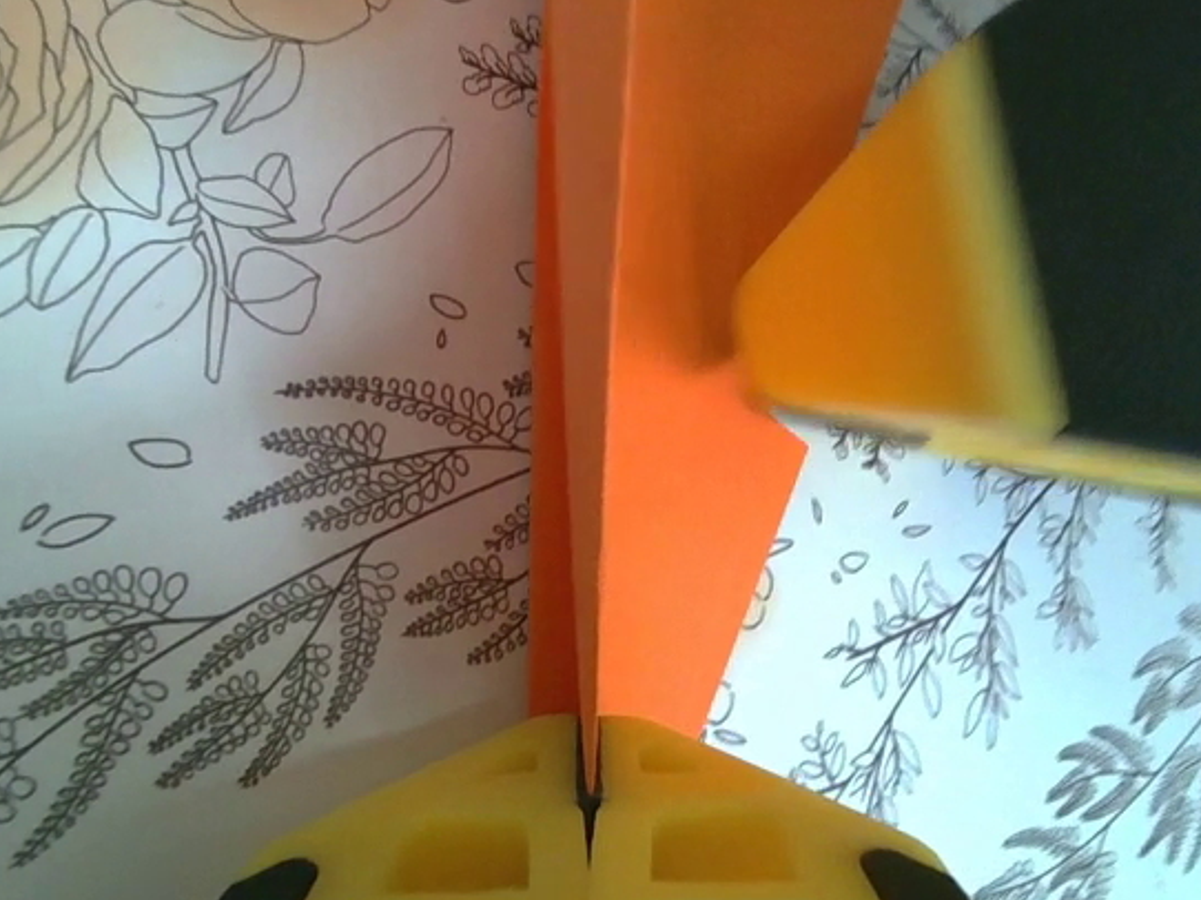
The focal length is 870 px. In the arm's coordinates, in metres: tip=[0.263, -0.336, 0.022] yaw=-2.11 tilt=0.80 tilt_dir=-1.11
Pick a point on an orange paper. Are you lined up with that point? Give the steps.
Orange paper: at (665, 242)
Spot straight below the gripper: (562, 750)
Error right in the picture ≈ 0.014 m
Error up in the picture ≈ 0.063 m
Picture right, in the arm's axes = (cos(yaw), sin(yaw)) = (cos(-2.11), sin(-2.11)) = (-0.513, -0.858)
Picture up, in the arm's axes = (-sin(yaw), cos(yaw)) = (0.858, -0.513)
Move = error right · picture right + error up · picture up = 0.014 · (-0.513, -0.858) + 0.063 · (0.858, -0.513) = (0.047, -0.044) m
Target = tip + move = (0.263, -0.336) + (0.047, -0.044) = (0.310, -0.380) m
Length of the move = √(0.047² + (-0.044)²) = 0.064 m
Lined up (within 0.02 m)? 0.064 ≥ 0.02, so no
